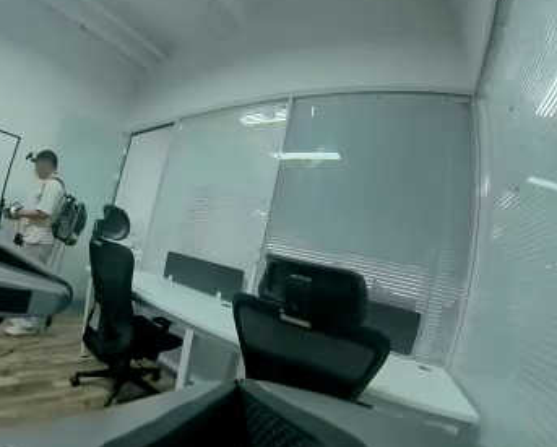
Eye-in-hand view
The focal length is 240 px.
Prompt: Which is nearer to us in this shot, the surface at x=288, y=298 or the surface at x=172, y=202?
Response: surface at x=288, y=298

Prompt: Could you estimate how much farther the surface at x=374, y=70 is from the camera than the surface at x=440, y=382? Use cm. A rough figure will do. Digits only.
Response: 86

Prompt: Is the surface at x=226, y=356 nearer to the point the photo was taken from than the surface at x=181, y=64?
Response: yep

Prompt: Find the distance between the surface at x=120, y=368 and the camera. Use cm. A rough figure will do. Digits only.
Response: 129

